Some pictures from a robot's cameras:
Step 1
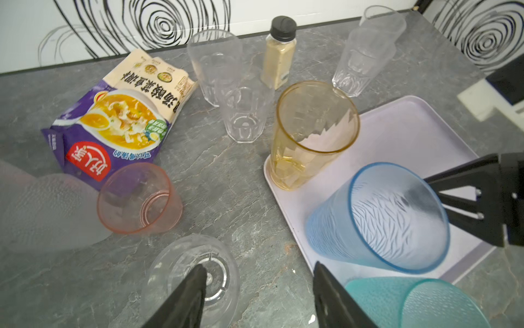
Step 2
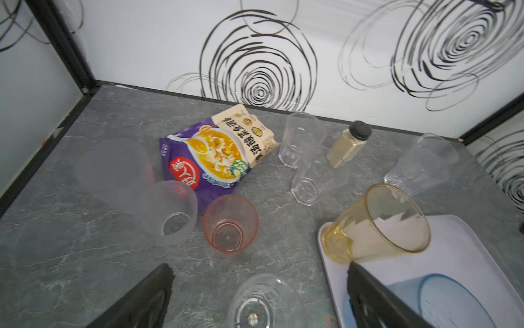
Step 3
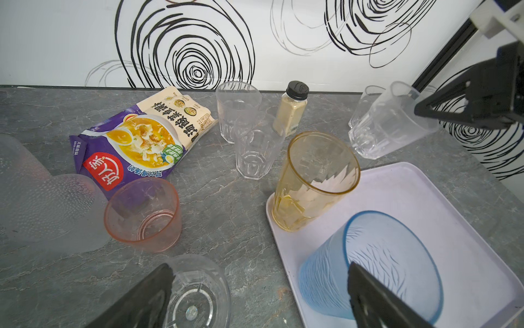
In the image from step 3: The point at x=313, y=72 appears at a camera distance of 55.0cm.
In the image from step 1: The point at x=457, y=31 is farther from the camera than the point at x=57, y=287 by 31.0cm.
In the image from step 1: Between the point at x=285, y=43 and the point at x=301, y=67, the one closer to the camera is the point at x=285, y=43.
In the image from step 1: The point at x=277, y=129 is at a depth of 17.9cm.
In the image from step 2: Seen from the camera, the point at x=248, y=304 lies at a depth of 26.2cm.
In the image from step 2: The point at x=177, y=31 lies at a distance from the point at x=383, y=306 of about 52.8cm.
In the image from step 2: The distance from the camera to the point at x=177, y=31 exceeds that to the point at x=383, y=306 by 34.1cm.
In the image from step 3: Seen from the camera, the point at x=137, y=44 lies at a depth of 40.7cm.
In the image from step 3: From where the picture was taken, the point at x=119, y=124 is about 34.2cm away.
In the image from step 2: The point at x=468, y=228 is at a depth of 41.1cm.
